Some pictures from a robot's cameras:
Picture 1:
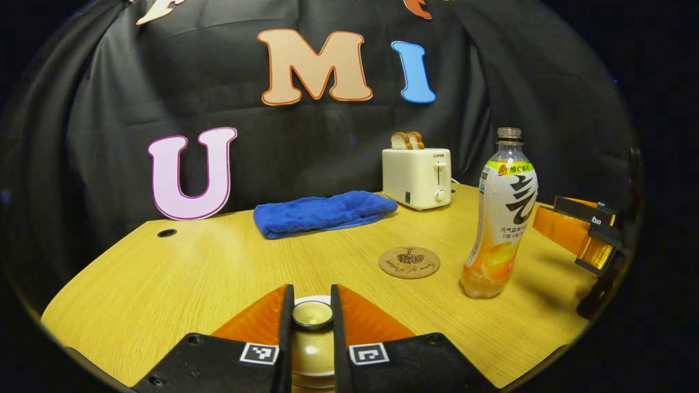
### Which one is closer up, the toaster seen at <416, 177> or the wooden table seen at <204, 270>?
The wooden table.

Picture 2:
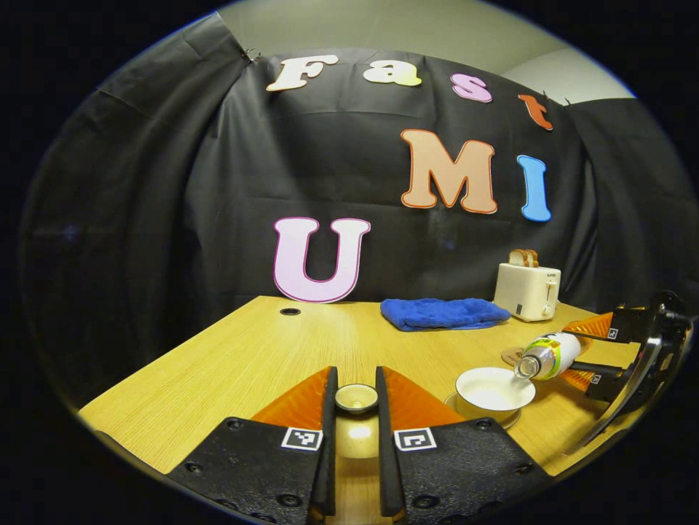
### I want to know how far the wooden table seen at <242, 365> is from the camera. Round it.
Approximately 29 cm.

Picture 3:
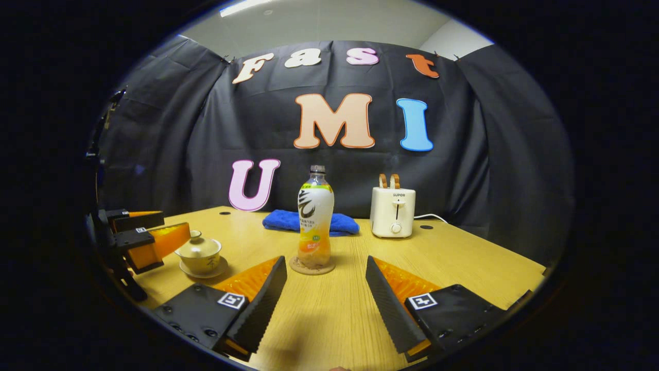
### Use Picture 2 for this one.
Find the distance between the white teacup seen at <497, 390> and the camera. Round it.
Approximately 17 cm.

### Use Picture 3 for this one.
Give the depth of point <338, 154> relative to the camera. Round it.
Approximately 75 cm.

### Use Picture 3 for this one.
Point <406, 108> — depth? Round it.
Approximately 68 cm.

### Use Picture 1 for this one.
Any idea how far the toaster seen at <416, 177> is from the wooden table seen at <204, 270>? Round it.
Approximately 54 cm.

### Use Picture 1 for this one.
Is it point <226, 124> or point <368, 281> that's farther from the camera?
Point <226, 124>.

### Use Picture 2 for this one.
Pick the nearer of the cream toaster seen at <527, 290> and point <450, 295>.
The cream toaster seen at <527, 290>.

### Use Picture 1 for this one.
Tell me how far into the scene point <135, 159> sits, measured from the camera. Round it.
Approximately 47 cm.

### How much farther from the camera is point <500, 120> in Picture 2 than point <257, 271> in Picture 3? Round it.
55 cm.

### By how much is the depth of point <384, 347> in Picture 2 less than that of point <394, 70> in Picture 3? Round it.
25 cm.

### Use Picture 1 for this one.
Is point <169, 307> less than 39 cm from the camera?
Yep.

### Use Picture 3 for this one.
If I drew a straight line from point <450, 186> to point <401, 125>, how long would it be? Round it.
Approximately 44 cm.

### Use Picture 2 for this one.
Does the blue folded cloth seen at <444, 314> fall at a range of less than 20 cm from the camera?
Nope.

